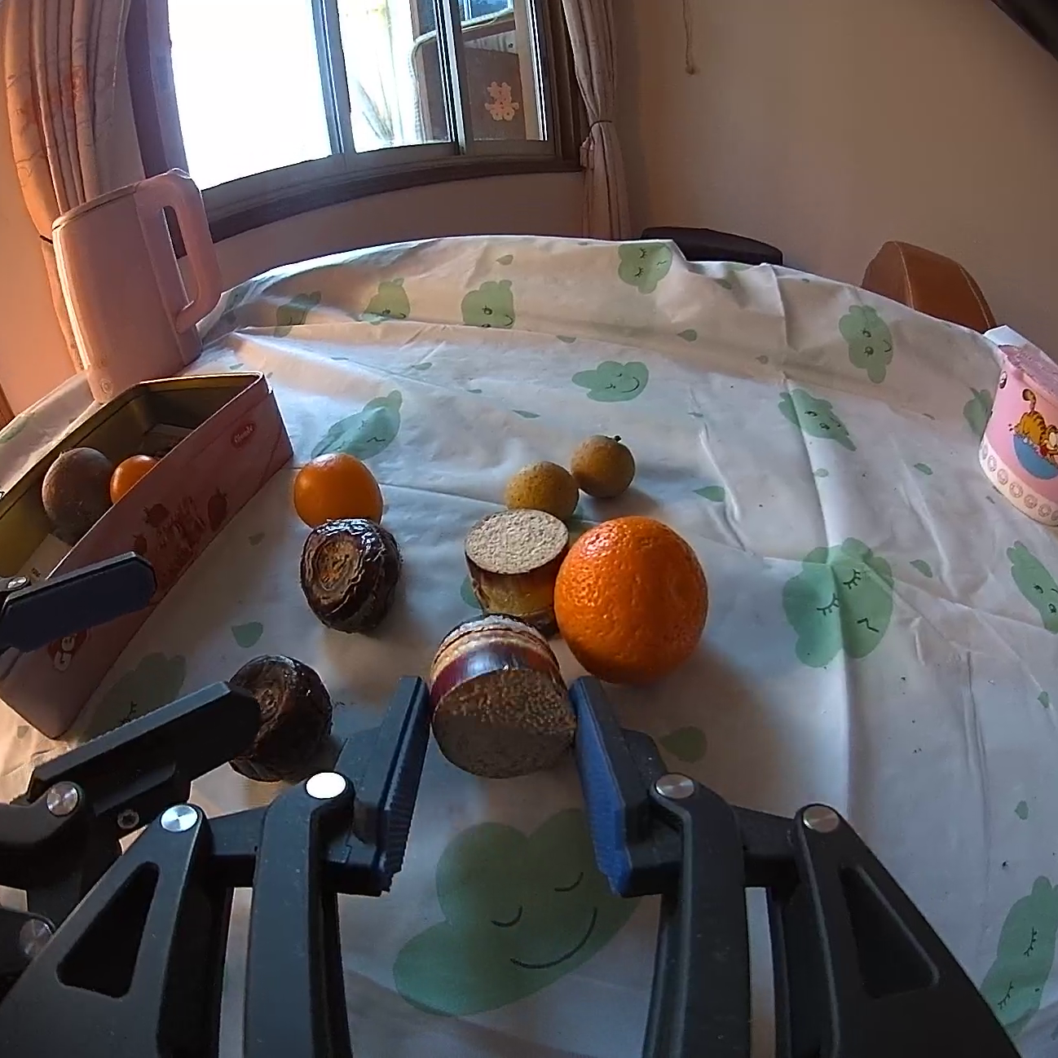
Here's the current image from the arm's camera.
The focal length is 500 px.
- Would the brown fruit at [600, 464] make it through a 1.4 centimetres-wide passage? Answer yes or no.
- no
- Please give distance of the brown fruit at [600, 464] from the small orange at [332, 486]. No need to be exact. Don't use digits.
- ten centimetres
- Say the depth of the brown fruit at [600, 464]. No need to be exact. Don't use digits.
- nineteen centimetres
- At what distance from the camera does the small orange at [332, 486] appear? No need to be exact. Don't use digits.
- eighteen centimetres
